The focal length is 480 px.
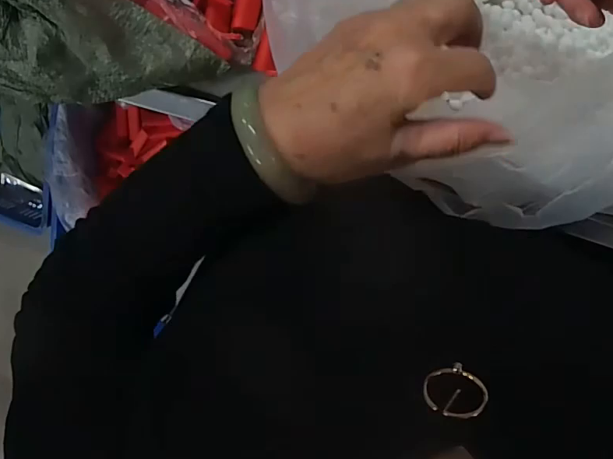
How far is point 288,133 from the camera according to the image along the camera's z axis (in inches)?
8.58

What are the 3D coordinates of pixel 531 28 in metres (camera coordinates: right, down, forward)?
(0.174, -0.166, 0.331)

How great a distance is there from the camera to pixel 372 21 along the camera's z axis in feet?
0.710

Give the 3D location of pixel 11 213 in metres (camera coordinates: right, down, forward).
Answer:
(-0.723, -0.033, 0.989)

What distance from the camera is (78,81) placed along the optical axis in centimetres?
34.8

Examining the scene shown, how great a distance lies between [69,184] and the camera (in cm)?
86.8

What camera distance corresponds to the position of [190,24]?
13.44 inches

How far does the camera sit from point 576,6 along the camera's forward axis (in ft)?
0.652

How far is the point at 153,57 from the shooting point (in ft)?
1.123

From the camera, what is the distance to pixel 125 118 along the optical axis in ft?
3.046

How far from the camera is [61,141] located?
830 millimetres
